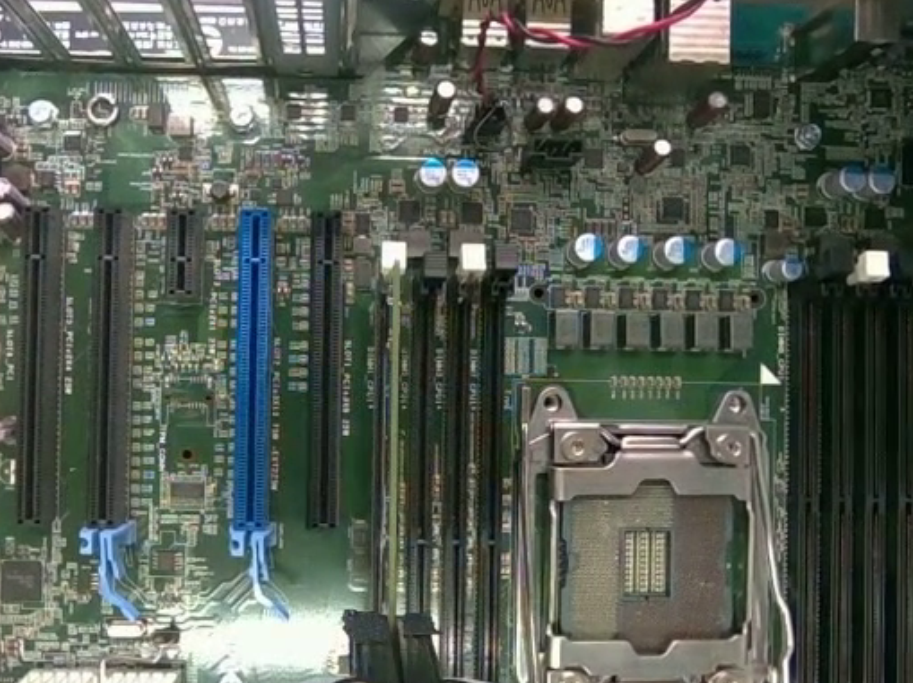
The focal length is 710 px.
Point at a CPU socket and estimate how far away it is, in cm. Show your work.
Position in the image: (650, 597)
Endpoints: (517, 556), (776, 564)
Span in the image = sqrt((776 - 517)**2 + (564 - 556)**2) = 259 px
Physical span ~ 7.7 cm
Depth = focal length * physical span / span in the image = 710 * 7.7 / 259 = 21.1 cm
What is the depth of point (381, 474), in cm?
20.6
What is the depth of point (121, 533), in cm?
19.6
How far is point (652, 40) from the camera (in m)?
0.187
